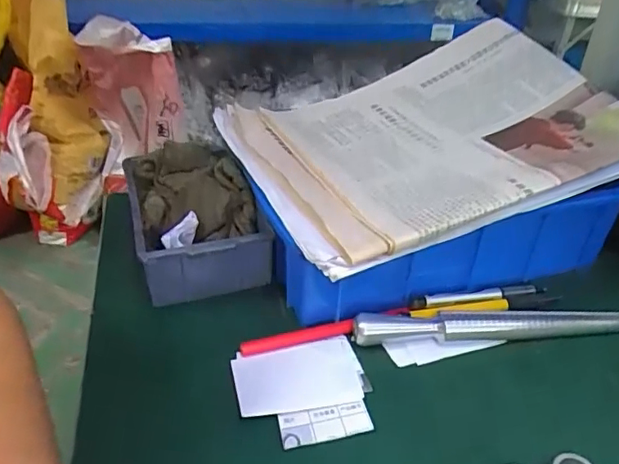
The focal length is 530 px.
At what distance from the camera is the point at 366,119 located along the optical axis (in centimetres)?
44.7

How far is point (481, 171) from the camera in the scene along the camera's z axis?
0.35 metres

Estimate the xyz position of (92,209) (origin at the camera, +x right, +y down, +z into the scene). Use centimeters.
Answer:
(-73.9, -7.7, 184.1)

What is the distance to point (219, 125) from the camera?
459 millimetres

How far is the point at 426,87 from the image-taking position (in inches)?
18.00

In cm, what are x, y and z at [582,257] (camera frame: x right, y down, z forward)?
(22.8, 2.2, 42.8)

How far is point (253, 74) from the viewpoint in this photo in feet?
8.07

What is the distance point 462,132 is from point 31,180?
1412mm

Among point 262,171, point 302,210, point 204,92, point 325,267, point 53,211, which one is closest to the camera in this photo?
point 325,267

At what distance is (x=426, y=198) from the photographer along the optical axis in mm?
334

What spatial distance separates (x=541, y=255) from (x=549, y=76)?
0.15 meters

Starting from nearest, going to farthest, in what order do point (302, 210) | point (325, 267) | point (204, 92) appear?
point (325, 267)
point (302, 210)
point (204, 92)

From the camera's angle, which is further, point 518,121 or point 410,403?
point 518,121

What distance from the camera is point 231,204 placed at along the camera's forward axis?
1.418ft

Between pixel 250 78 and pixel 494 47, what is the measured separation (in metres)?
2.12

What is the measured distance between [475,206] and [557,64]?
7.78 inches

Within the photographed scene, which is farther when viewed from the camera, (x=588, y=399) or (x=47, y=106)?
(x=47, y=106)

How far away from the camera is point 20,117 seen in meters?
1.60

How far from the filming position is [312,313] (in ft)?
1.27

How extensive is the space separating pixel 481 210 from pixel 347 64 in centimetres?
203.2

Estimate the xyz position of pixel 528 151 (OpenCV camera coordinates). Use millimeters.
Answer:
(160, -59, 377)

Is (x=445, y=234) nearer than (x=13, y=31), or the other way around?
(x=445, y=234)

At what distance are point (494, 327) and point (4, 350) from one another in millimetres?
301
